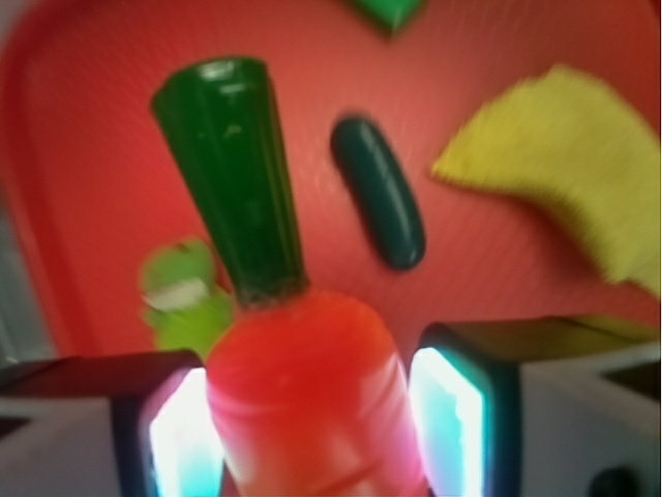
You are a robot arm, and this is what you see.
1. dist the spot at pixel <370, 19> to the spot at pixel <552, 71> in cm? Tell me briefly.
The distance is about 8.8 cm.
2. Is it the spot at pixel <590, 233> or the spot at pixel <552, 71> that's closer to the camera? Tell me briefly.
The spot at pixel <590, 233>, it seems.
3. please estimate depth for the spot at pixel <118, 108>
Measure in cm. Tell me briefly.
I'd say 17.0 cm.
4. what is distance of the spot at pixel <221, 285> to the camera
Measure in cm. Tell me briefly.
16.9 cm.
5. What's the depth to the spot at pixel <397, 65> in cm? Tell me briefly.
The camera is 15.7 cm from the spot at pixel <397, 65>.
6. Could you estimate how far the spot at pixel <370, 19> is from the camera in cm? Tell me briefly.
Around 15.3 cm.
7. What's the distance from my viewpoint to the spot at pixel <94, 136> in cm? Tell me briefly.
Roughly 17.3 cm from the viewpoint.
